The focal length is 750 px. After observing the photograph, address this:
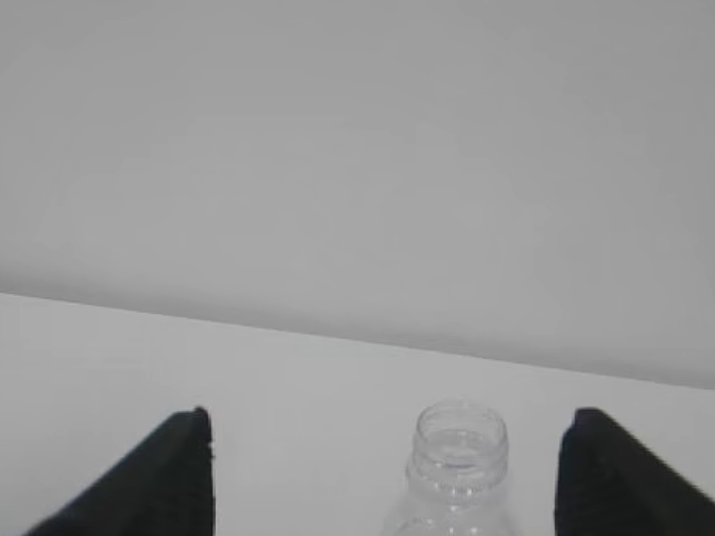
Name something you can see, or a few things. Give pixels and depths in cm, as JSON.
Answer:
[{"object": "bottle", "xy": [453, 532], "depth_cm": 23.4}]

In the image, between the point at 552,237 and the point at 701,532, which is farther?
the point at 552,237

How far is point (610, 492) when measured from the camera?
0.309 ft

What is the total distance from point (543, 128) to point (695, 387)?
9.04 inches

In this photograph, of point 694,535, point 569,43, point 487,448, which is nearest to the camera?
point 694,535

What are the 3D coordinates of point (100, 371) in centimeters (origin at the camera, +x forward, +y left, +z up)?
(56.3, 18.8, -7.6)

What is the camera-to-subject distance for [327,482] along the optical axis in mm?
455

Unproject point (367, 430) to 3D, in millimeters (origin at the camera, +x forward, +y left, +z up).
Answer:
(498, -7, -107)

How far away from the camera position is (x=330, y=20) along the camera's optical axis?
0.480m

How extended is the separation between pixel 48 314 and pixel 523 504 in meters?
0.418

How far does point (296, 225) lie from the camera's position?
56.9cm

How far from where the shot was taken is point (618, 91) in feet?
1.499

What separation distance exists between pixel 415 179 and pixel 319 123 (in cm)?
7.6

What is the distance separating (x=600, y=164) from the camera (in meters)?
0.483

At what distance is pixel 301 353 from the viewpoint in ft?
1.907

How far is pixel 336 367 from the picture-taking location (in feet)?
1.848

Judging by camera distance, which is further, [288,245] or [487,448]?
[288,245]

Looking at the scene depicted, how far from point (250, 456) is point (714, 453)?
292mm
